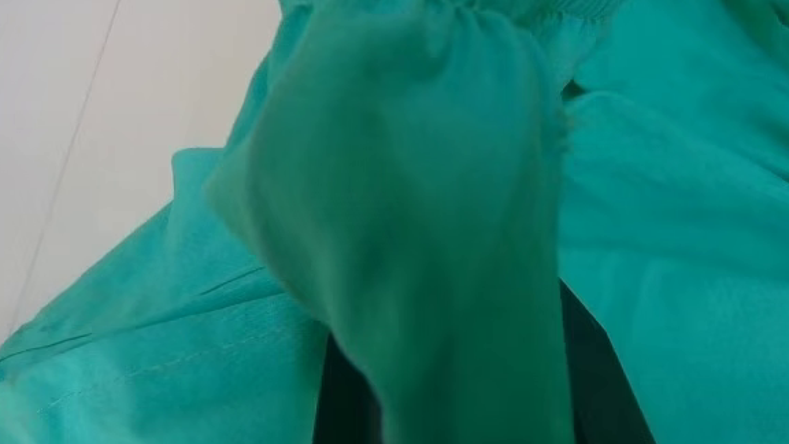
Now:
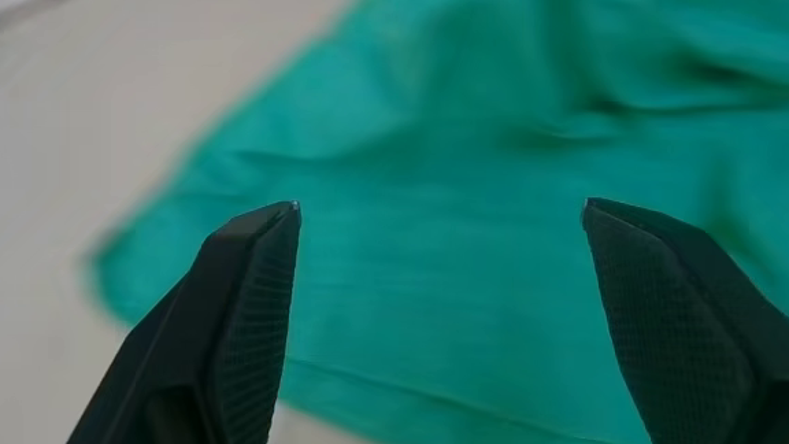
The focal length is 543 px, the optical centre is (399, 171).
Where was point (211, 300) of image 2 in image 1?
on the gripper
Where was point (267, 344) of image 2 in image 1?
on the gripper
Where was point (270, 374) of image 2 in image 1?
on the gripper
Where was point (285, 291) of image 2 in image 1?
on the gripper
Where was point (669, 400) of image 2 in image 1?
on the gripper
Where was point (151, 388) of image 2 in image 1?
on the gripper
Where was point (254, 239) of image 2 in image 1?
on the gripper
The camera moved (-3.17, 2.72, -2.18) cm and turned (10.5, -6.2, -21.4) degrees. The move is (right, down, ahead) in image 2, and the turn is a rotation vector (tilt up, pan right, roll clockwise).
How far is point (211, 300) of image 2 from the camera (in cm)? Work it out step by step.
Same point in image 1: it moves with the camera, so can't triangulate
Depth ~ 6.7 cm
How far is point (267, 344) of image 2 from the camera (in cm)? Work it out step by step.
Same point in image 1: it moves with the camera, so can't triangulate
Depth ~ 7.9 cm
